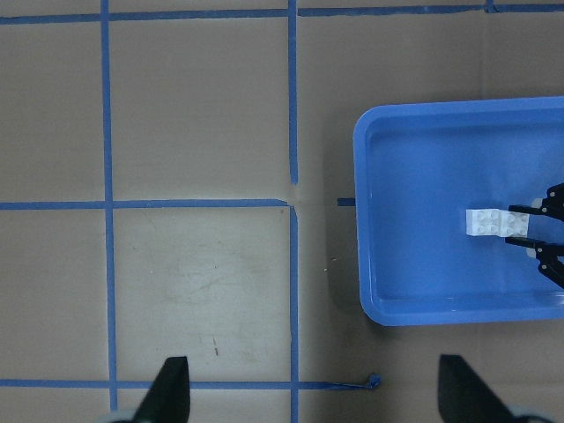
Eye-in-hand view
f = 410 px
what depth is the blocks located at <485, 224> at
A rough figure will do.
I'd estimate 50 centimeters.

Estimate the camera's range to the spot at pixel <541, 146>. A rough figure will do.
Approximately 51 centimeters.

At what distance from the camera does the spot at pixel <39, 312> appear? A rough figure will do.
Estimated at 55 centimeters.

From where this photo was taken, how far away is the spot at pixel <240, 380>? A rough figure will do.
Approximately 54 centimeters.

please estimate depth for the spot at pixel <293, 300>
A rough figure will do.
Roughly 54 centimeters from the viewpoint.

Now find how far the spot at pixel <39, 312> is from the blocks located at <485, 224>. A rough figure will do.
I'd say 59 centimeters.

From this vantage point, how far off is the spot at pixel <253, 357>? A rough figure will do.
I'd estimate 54 centimeters.

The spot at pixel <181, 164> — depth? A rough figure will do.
That's 53 centimeters.

